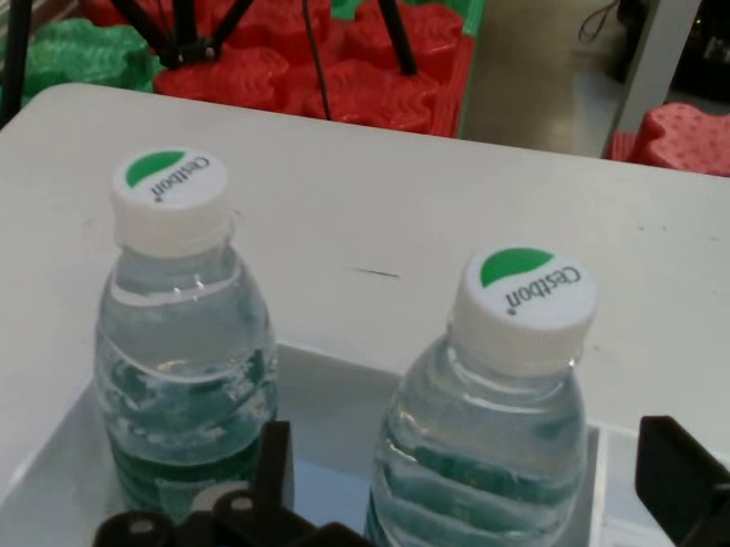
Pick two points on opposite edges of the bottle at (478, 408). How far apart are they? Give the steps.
Actual size ~ 5.3 cm
Opposite edges: (393, 397), (584, 422)
Size in pixels = sqrt((584 - 393)**2 + (422 - 397)**2) = 193 px
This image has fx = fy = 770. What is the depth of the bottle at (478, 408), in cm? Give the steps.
Depth = focal length * actual size / size in pixels = 770 * 5.3 / 193 = 21.1 cm
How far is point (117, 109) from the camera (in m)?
0.603
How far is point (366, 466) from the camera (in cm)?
35.8
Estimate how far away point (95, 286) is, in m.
0.460
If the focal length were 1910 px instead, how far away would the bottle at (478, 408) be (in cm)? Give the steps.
Depth = focal length * actual size / size in pixels = 1910 * 5.3 / 193 = 52.5 cm
